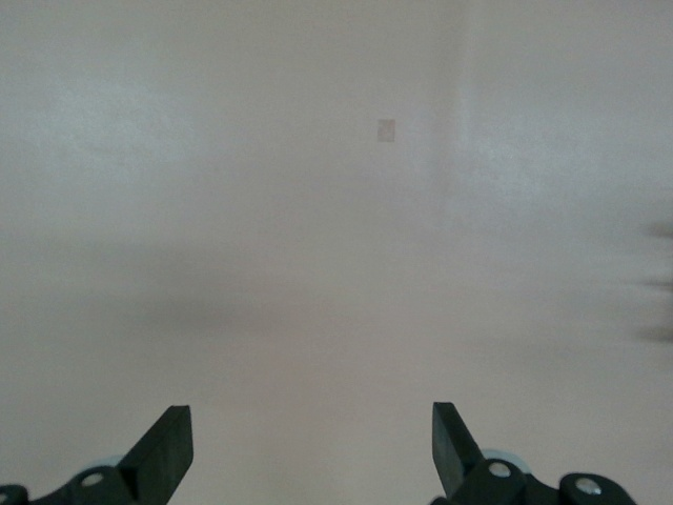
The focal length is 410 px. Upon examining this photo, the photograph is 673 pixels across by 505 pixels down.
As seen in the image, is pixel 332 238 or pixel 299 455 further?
pixel 299 455

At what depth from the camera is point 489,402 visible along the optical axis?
605 mm

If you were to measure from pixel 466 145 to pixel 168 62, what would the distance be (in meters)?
0.414

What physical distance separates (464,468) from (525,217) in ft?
1.717

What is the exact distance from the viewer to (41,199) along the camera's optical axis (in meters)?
0.556

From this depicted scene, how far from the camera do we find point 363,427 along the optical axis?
23.91 inches

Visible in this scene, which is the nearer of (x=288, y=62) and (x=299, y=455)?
(x=288, y=62)

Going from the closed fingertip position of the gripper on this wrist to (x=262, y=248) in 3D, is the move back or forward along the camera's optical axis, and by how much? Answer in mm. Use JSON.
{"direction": "forward", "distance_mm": 406}

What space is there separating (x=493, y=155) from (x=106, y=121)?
0.527 m

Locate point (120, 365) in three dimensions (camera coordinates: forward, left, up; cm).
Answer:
(58.8, 31.9, -15.8)

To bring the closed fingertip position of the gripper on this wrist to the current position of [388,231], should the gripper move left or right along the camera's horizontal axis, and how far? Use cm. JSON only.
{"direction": "right", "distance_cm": 7.8}

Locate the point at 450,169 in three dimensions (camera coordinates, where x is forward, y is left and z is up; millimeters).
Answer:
(561, -153, 120)

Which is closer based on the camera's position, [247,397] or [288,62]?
[288,62]

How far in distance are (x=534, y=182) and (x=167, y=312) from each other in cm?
54.9

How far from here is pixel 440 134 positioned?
55.4 cm

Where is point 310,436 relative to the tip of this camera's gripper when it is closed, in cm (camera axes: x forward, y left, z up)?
(44.3, 3.3, -20.6)

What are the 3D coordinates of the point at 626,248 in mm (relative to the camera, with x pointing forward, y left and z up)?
(578, -410, 12)

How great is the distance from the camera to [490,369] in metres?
0.599

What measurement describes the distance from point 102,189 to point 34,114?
13.0cm

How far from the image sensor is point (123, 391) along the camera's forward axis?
1.947 feet

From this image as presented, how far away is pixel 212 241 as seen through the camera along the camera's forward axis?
56.8 cm

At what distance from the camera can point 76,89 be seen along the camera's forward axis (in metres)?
0.538

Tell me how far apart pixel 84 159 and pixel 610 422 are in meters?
0.852

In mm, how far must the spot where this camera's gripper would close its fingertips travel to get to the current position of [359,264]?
416

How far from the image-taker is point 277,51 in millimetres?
536
